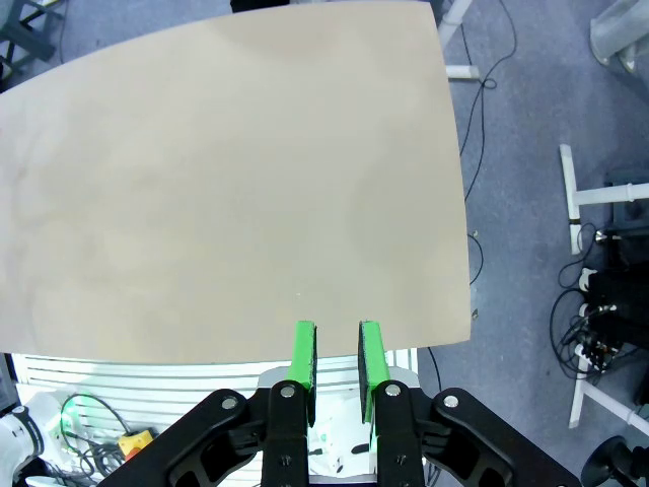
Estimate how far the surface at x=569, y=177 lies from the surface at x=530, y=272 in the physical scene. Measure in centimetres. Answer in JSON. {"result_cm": 47}
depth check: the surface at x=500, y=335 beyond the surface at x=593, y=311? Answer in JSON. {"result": true}
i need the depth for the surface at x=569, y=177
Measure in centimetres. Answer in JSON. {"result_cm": 138}
